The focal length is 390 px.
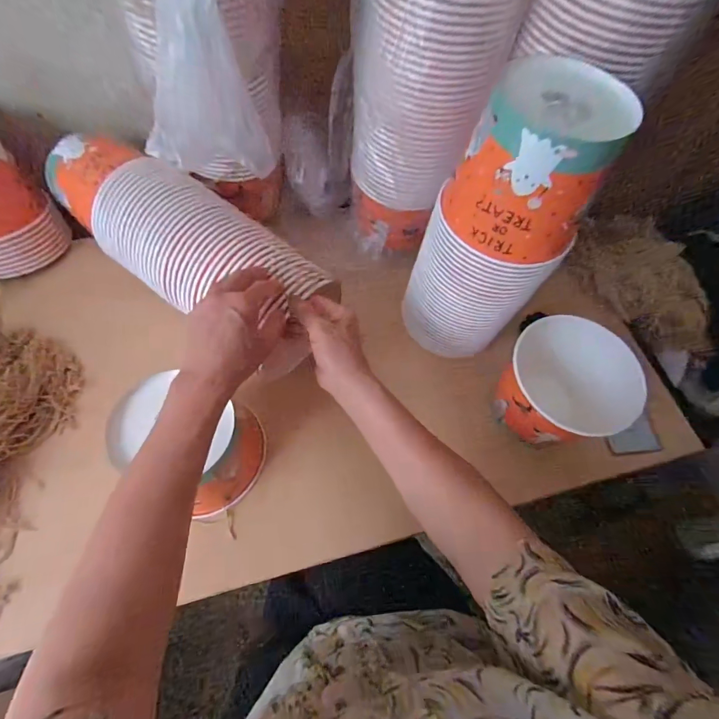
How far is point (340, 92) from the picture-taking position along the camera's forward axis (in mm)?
525

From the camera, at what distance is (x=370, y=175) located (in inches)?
21.81

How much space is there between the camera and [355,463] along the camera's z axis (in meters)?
0.57

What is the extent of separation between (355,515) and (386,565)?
7.6cm

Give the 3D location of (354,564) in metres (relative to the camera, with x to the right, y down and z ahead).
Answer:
(-0.007, 0.282, 0.540)

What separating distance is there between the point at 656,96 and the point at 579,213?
40.7 cm

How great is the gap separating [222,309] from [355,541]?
36.8 centimetres

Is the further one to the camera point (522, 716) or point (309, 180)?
point (309, 180)

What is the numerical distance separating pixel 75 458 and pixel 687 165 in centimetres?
95.1

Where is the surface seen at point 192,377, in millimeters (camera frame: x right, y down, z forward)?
(-152, 16, 356)

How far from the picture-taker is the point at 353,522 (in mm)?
552

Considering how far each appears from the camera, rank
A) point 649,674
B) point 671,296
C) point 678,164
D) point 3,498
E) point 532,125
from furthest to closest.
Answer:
point 671,296 > point 678,164 > point 3,498 > point 532,125 > point 649,674

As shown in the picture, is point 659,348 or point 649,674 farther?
point 659,348

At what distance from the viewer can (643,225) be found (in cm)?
63.8

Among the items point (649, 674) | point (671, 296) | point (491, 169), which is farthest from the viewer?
point (671, 296)

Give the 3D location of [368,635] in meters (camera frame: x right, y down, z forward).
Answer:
(0.011, 0.321, 0.457)

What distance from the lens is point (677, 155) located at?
0.57 meters

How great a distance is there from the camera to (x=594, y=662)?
261 millimetres

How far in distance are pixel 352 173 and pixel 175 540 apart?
0.52 meters

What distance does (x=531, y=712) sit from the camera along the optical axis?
0.25m

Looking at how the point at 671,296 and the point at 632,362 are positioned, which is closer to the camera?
the point at 632,362

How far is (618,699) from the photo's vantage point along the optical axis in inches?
9.08

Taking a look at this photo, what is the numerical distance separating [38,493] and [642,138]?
1.01 metres
